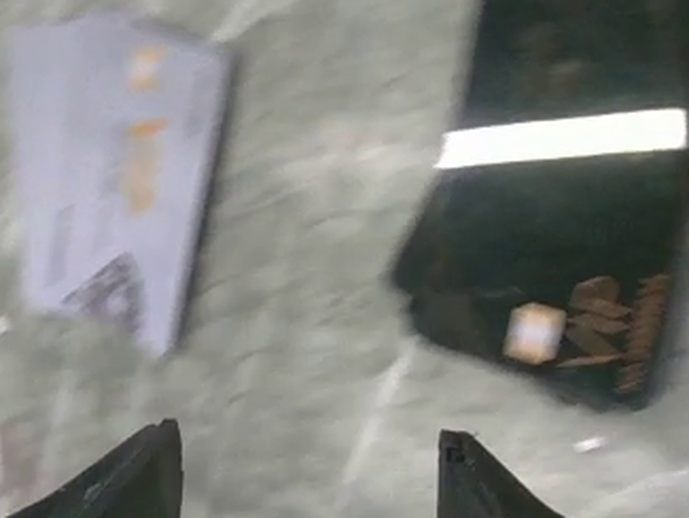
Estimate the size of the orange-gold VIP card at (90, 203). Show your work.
Real size ≈ 9.1 cm
Opposite edges: (67, 312), (130, 15)
Size in pixels = √((130 - 67)² + (312 - 15)²) = 304 px
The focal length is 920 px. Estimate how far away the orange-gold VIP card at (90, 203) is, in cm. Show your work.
Depth = focal length · real size / size in pixels = 920 · 9.1 / 304 = 27.5 cm
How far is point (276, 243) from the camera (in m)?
0.241
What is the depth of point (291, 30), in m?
0.227
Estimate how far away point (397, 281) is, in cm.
21.9
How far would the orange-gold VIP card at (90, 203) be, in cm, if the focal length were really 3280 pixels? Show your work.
Depth = focal length · real size / size in pixels = 3280 · 9.1 / 304 = 98.2 cm
